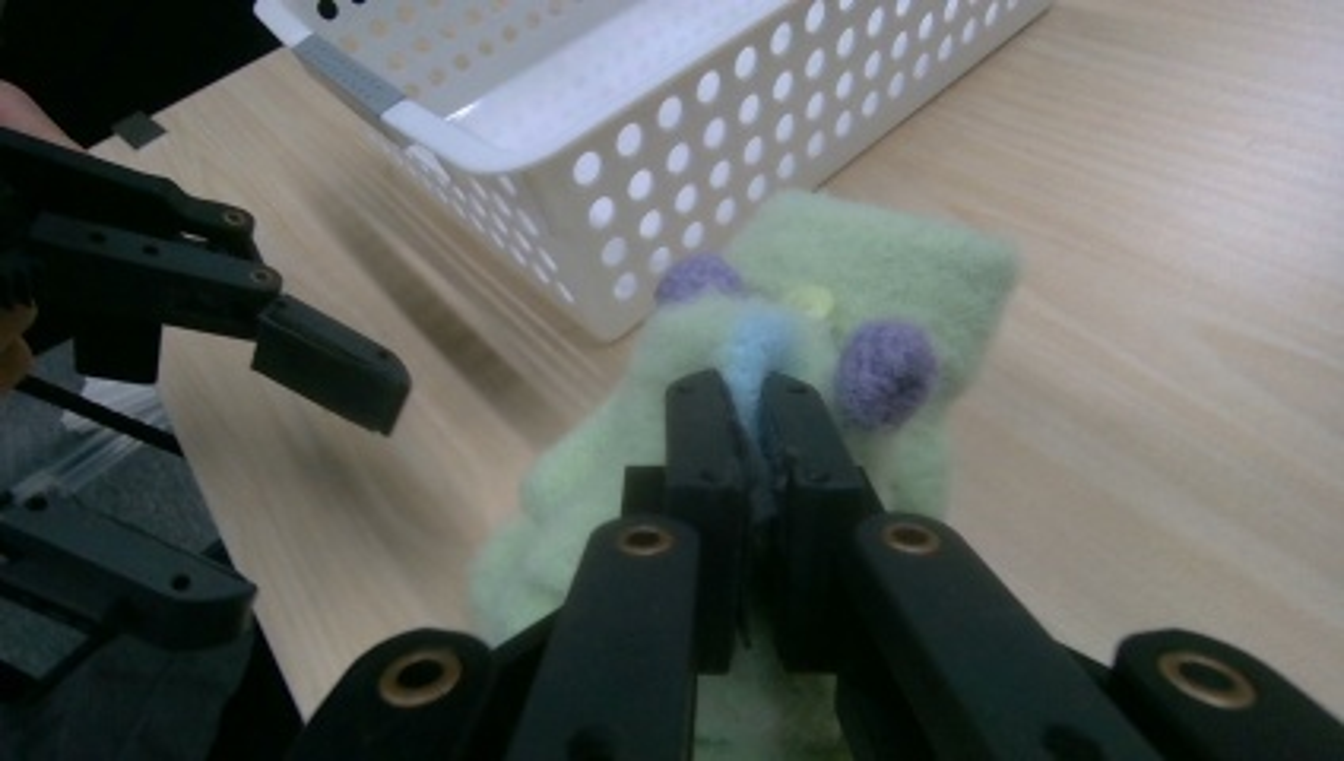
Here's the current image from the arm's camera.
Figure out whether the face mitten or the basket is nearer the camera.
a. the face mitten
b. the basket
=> a.
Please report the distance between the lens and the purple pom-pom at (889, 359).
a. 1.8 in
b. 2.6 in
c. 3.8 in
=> c.
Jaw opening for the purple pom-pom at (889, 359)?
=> 0.5 in.
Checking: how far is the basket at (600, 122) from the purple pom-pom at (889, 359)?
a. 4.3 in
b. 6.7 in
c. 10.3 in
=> a.
